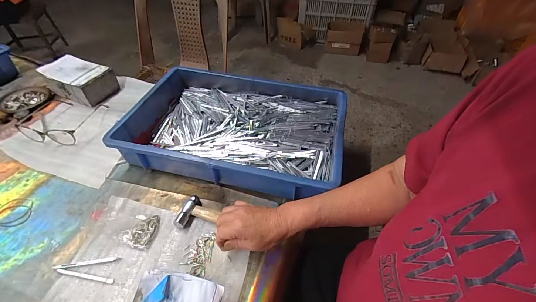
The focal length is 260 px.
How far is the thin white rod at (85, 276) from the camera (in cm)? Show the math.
Edges: (55, 270), (114, 281)
Real span ≈ 8.7 cm
Span in the image = √((114 − 55)² + (281 − 270)²) = 60 px
Distance from the camera = focal length × real span / span in the image = 260 × 8.7 / 60 = 37.7 cm
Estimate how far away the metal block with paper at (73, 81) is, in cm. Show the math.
Edges: (37, 68), (115, 92)
Real span ≈ 21.7 cm
Span in the image = √((115 − 37)² + (92 − 68)²) = 82 px
Distance from the camera = focal length × real span / span in the image = 260 × 21.7 / 82 = 68.8 cm
